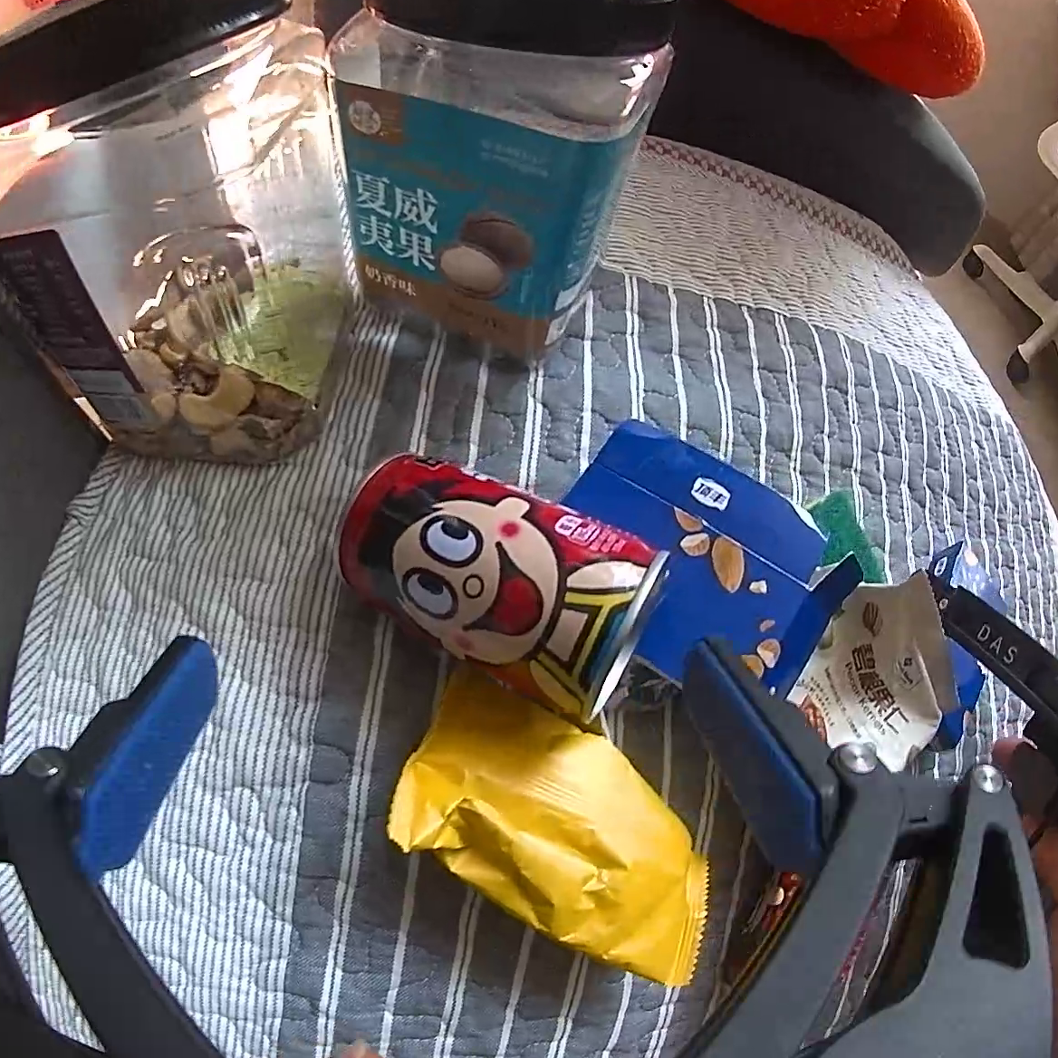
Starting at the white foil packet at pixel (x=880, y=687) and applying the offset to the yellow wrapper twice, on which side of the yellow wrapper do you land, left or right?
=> Left
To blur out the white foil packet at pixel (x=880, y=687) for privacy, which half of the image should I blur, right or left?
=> Right
